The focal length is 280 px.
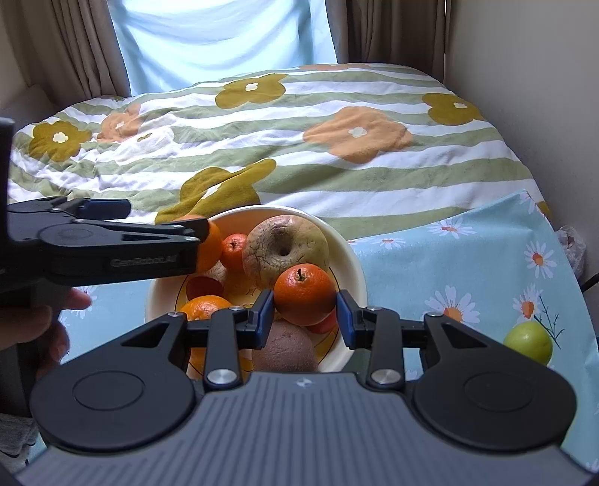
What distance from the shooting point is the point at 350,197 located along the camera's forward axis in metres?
0.577

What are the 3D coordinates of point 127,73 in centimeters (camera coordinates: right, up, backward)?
(-97.0, 86.6, -113.2)

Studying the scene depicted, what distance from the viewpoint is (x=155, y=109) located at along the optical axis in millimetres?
898

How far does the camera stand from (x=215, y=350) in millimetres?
70

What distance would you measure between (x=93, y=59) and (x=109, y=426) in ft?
5.346

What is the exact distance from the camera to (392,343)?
7.3 cm

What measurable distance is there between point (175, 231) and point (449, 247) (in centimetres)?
26.7

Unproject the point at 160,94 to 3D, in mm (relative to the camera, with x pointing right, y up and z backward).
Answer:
(-606, 579, -975)

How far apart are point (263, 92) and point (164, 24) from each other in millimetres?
796

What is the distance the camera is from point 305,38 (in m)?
1.177

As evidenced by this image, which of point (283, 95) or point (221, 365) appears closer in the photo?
point (221, 365)

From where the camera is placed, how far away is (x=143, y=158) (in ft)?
2.494

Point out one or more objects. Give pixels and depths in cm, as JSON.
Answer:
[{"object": "daisy cloth", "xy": [468, 262], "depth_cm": 26.1}, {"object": "small tangerine", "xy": [305, 294], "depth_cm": 12.9}, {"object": "green fruit", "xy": [529, 342], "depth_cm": 16.0}, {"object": "kiwi", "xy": [285, 351], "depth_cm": 18.4}]

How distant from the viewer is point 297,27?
1124 millimetres

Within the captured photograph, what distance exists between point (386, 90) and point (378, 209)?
572 millimetres

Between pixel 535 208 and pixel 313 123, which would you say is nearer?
pixel 535 208

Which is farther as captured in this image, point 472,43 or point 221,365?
point 472,43

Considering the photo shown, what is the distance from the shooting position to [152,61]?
1.131 meters
